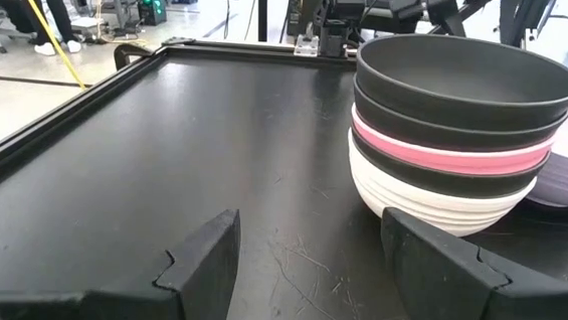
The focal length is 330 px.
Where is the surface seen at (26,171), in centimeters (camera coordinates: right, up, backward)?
(-28.0, -1.3, -34.9)

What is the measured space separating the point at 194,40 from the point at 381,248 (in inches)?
26.24

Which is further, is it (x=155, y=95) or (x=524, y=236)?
(x=155, y=95)

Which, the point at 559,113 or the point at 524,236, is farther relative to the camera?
the point at 524,236

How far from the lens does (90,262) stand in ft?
0.838

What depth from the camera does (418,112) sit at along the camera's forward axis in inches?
7.89

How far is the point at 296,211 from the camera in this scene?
1.033 feet

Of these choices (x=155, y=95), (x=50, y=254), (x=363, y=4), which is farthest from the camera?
(x=363, y=4)

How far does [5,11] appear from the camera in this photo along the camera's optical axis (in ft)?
11.686

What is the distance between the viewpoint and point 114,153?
1.265 feet

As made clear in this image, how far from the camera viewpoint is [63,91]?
275.0 centimetres

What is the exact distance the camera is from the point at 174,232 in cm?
28.5

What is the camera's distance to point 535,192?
12.37 inches

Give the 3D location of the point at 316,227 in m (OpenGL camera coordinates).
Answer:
(0.030, -0.063, -0.299)

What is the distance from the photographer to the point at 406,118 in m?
0.205

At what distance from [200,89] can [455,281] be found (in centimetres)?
54.7

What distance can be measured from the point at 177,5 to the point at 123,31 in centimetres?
173.8

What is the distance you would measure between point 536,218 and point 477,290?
340mm

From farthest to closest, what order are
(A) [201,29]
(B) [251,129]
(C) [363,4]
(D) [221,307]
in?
1. (A) [201,29]
2. (C) [363,4]
3. (B) [251,129]
4. (D) [221,307]

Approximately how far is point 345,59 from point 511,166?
54.2cm

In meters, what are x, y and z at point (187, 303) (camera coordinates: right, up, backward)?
(-0.018, -0.027, -0.061)

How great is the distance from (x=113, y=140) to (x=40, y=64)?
3.752 meters

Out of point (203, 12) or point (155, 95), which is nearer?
point (155, 95)
